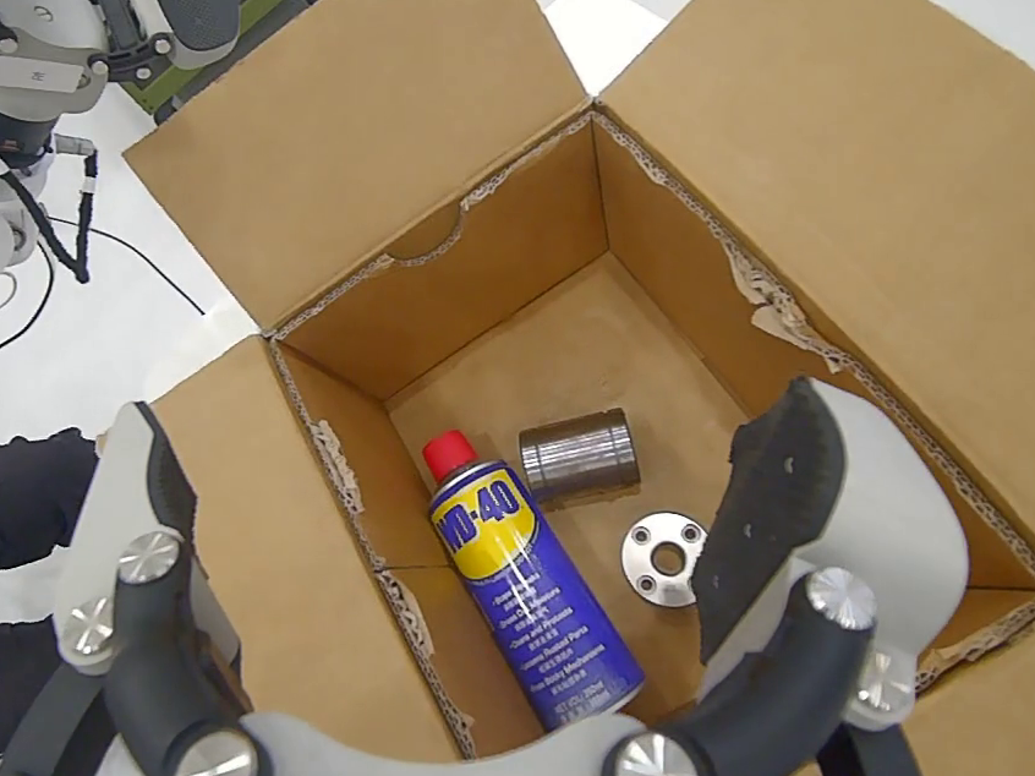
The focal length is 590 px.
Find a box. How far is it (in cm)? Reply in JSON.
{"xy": [823, 181], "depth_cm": 25.0}
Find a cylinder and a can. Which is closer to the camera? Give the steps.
Cylinder: pixel (579, 454), depth ≈ 37.5 cm
Can: pixel (558, 639), depth ≈ 33.1 cm
Compare the depths: 33.1 < 37.5
Closer: can
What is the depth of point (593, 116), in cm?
31.6
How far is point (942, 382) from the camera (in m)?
0.22
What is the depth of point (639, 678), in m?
0.33
